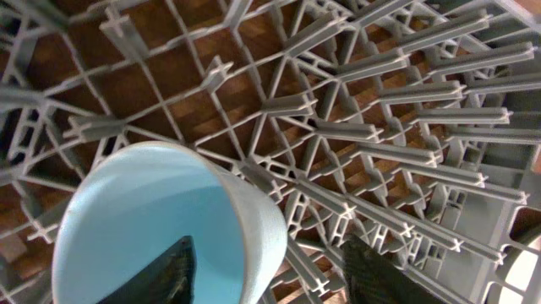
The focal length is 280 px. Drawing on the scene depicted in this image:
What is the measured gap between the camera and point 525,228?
14.19 inches

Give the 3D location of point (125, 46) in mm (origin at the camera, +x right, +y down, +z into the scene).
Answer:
(-84, -61, 157)

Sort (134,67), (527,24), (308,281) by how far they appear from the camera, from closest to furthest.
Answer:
(308,281) < (134,67) < (527,24)

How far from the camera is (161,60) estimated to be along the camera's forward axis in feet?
0.700

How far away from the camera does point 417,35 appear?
0.244m

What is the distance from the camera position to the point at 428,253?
308 mm

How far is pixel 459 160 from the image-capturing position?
1.005 ft

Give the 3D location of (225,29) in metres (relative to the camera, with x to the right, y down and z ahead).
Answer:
(-0.037, -0.101, 0.223)

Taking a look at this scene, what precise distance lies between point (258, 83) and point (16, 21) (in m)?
0.170

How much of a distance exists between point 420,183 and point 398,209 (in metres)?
0.044

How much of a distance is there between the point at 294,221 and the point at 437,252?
0.184 meters

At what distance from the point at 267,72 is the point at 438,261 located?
28.9 cm

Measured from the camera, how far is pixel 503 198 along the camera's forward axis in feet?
0.781

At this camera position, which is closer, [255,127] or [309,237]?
[255,127]

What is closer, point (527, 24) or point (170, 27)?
point (170, 27)

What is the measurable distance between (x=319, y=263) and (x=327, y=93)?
0.555 feet

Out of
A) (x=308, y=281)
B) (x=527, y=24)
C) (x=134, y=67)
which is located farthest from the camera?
(x=527, y=24)

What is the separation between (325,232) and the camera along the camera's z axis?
273mm

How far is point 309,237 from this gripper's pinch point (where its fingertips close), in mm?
184

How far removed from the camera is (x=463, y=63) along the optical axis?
25.4cm

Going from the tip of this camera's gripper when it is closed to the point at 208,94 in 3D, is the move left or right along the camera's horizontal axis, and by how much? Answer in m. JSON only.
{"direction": "left", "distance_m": 0.051}

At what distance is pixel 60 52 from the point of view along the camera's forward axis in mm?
193

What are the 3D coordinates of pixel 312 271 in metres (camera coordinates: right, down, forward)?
(0.029, 0.083, 0.191)

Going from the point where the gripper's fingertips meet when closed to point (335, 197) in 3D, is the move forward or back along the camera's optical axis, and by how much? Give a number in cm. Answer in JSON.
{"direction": "forward", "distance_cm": 9.4}

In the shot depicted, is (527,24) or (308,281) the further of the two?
(527,24)

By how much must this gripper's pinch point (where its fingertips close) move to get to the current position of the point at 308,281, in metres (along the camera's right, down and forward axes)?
(0.027, 0.054, 0.090)

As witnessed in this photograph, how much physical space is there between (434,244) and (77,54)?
383mm
